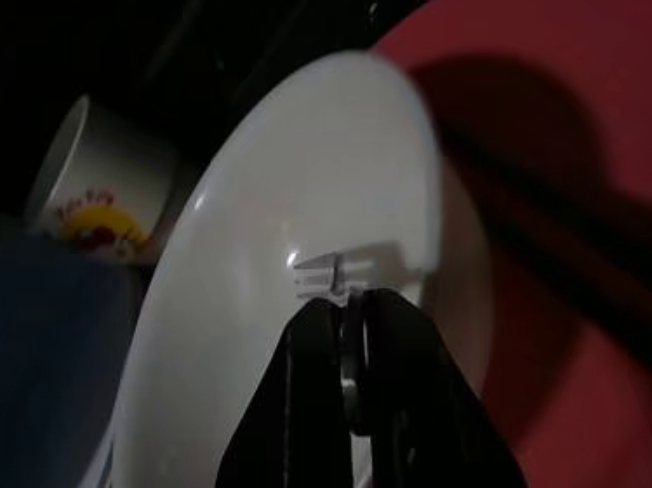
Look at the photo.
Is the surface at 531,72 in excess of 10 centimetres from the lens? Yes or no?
Yes
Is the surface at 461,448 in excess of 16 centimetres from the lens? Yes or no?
No
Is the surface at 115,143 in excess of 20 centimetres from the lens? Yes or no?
Yes
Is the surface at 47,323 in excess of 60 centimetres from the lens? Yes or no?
No
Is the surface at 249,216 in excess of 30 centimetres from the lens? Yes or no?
No
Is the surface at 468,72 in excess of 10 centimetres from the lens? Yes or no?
Yes
